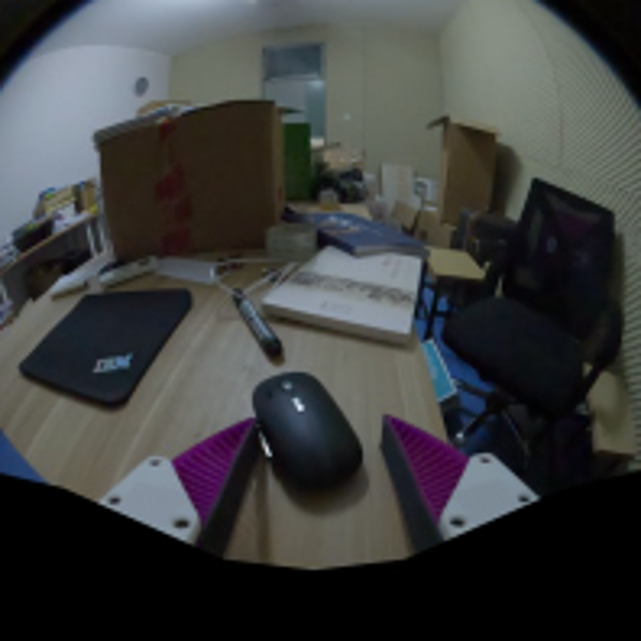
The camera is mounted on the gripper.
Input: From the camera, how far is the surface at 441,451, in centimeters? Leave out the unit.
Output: 11.1
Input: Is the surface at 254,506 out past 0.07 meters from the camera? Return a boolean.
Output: True
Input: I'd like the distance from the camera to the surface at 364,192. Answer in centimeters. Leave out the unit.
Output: 106.5
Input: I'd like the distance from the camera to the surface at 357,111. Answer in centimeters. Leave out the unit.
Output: 278.1
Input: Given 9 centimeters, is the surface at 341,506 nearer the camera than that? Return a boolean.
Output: False
